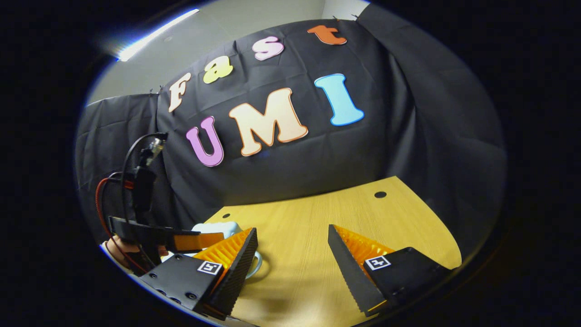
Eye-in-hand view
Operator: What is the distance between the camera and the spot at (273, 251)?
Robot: Maybe 43.9 centimetres.
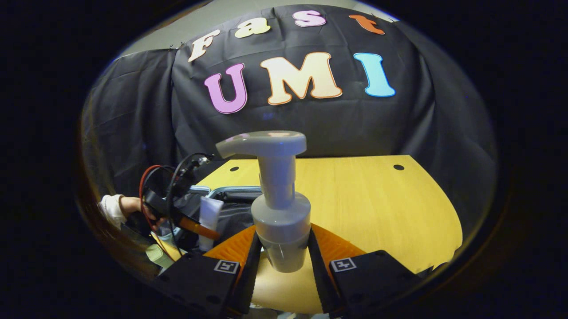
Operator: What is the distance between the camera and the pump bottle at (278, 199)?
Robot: Maybe 8.9 centimetres.
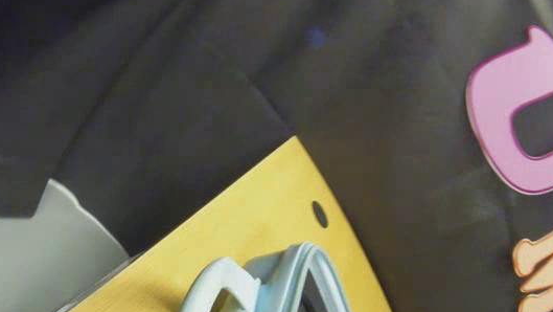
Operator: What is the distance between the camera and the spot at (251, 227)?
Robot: Maybe 37.6 centimetres.
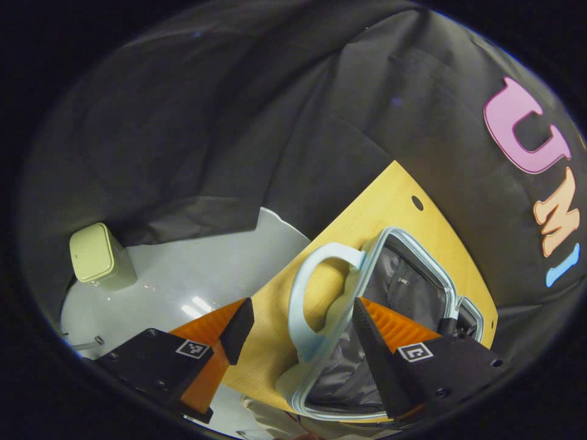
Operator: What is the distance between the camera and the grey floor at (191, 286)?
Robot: Maybe 73.6 centimetres.
